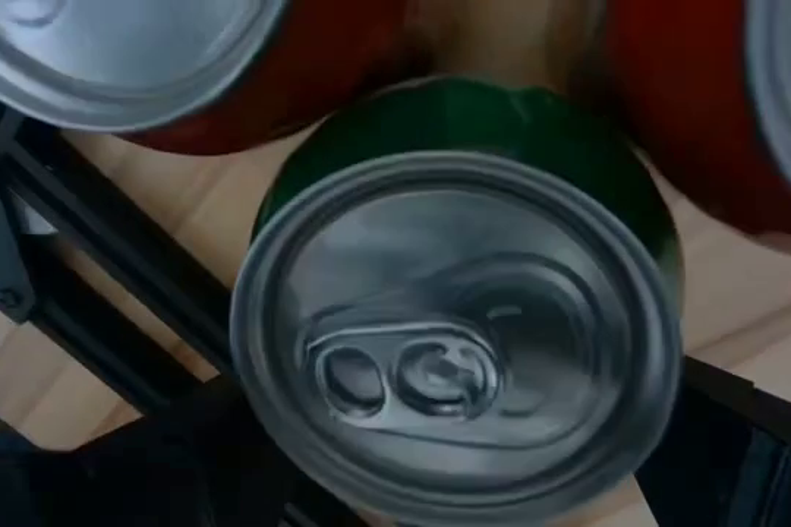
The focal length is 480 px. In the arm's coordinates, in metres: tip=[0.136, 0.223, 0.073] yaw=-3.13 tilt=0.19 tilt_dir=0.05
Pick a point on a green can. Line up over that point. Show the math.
Green can: at (456, 322)
Going straight down, the gripper lands at: (451, 351)
Gap right in the picture ≈ 0.004 m
Gap up in the picture ≈ 0.029 m
Picture right, in the arm's axes = (cos(yaw), sin(yaw)) = (cos(-3.13), sin(-3.13)) = (-1.000, -0.012)
Picture up, in the arm's axes = (-sin(yaw), cos(yaw)) = (0.012, -1.000)
Move = gap right × picture right + gap up × picture up = 0.004 × (-1.000, -0.012) + 0.029 × (0.012, -1.000) = (-0.004, -0.029) m
Target = tip + move = (0.136, 0.223) + (-0.004, -0.029) = (0.132, 0.194) m
Distance to move = √((-0.004)² + (-0.029)²) = 0.029 m
Lined up to begin with (within 0.02 m)? 0.029 ≥ 0.02, so no
